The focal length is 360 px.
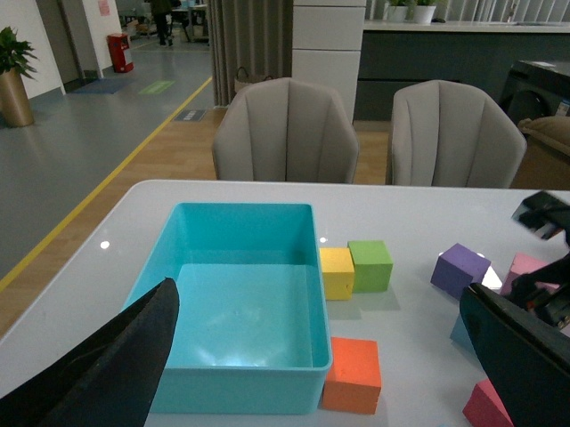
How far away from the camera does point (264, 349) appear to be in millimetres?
481

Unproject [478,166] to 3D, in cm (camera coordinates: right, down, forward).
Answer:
(57.9, -15.5, 105.3)

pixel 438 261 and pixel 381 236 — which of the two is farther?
pixel 381 236

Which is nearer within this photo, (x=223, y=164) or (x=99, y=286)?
(x=99, y=286)

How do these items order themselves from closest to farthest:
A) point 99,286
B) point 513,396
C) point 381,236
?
1. point 513,396
2. point 99,286
3. point 381,236

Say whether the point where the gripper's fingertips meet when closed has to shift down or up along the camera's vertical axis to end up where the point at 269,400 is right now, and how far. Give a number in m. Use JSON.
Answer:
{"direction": "down", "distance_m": 0.178}

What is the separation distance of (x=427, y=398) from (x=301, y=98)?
819 millimetres

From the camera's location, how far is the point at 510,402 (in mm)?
82

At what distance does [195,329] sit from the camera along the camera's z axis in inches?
19.98

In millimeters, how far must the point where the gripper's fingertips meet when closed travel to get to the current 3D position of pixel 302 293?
480

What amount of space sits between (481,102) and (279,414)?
1.008 metres

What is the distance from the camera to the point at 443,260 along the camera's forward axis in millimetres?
556

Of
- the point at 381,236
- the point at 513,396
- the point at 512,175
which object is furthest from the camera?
the point at 512,175

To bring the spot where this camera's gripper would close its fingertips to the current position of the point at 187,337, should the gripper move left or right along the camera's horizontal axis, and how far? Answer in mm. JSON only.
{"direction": "left", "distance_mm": 145}

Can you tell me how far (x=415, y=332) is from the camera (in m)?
0.512

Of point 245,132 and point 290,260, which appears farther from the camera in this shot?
point 245,132

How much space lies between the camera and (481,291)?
0.093 meters

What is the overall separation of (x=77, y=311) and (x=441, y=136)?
0.994m

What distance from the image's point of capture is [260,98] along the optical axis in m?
1.015

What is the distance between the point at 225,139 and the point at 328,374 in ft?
2.601

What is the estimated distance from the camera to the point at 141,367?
0.080 m

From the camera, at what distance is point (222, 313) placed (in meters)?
0.534

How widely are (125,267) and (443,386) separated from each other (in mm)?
530

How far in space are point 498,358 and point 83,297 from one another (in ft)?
2.016

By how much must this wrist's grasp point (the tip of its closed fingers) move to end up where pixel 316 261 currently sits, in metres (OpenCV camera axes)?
(0.035, 0.037, 0.386)

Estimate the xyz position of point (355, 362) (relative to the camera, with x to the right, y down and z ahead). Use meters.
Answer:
(0.080, 0.163, 0.400)

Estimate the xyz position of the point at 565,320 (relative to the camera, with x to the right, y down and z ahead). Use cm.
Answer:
(29.2, 10.6, 36.6)
